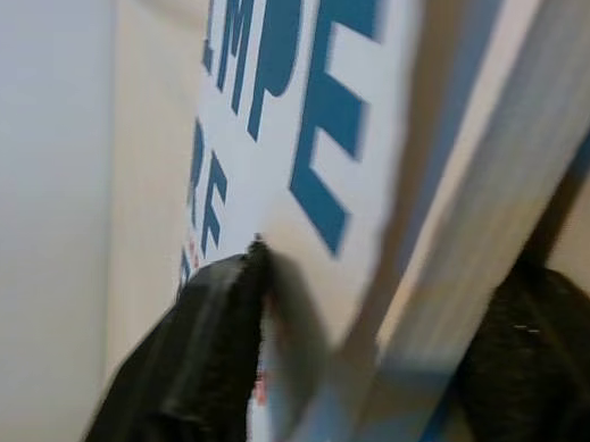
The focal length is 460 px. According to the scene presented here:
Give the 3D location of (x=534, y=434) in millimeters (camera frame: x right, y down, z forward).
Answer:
(33, 30, 63)

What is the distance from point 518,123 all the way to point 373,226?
0.082ft

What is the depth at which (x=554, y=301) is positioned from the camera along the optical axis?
67mm

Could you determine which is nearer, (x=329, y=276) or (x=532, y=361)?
(x=532, y=361)

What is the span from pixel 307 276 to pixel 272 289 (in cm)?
1.7

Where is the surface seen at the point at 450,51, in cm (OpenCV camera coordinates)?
(2.2, -2.4, 6.5)

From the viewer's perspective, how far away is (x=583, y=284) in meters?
0.072

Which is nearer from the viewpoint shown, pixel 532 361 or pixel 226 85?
pixel 532 361

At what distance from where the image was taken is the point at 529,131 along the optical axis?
63 millimetres

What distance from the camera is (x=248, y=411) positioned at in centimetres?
7.8

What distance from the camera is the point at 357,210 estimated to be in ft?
0.249

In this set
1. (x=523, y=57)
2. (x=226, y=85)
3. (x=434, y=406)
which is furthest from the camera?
(x=226, y=85)

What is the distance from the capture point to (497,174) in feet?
0.208

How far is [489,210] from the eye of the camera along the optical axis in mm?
65

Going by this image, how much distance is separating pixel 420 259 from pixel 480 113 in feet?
0.071

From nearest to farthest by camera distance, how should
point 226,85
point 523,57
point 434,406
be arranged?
point 523,57
point 434,406
point 226,85

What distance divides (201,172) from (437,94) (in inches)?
4.96

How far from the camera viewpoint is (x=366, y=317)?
75 millimetres

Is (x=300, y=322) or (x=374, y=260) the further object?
(x=300, y=322)

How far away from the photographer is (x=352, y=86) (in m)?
0.078

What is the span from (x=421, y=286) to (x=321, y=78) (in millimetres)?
45

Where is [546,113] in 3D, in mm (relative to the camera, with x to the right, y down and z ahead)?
(34, -15, 63)
